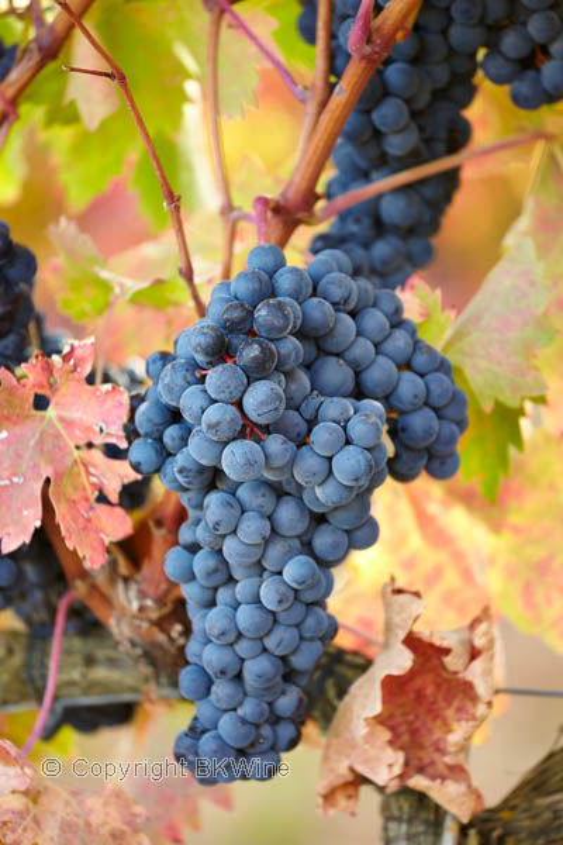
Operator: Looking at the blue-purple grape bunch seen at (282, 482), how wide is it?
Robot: About 4.1 in.
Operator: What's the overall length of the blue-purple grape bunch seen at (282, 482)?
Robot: Maybe 6.9 in.
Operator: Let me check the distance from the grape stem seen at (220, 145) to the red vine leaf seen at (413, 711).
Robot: It comes to 8.7 in.
